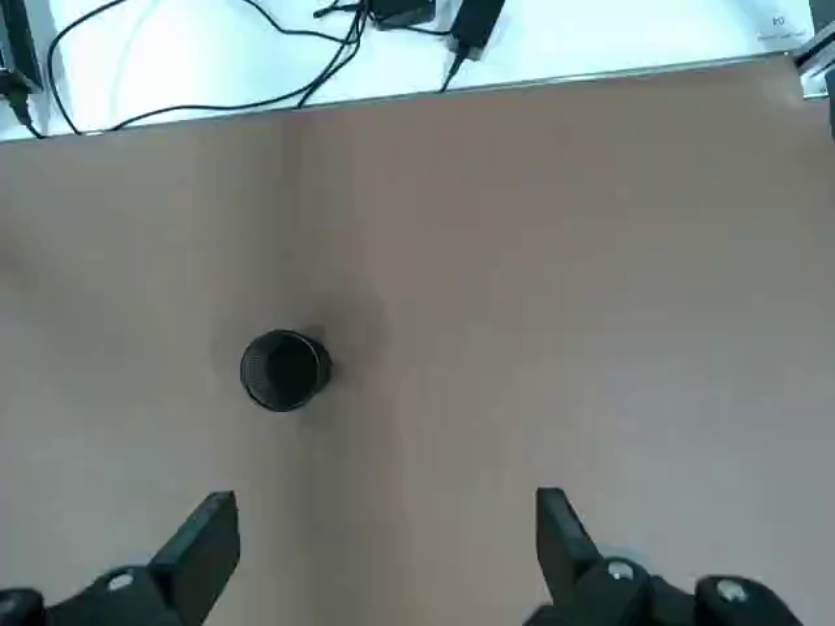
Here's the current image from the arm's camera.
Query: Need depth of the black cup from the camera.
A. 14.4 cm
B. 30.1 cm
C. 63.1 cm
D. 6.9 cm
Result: C. 63.1 cm
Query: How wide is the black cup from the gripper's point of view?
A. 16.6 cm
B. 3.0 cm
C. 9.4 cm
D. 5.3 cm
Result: C. 9.4 cm
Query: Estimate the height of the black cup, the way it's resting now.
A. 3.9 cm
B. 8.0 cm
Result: B. 8.0 cm
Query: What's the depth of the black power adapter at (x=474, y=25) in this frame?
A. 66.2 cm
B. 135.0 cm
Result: A. 66.2 cm
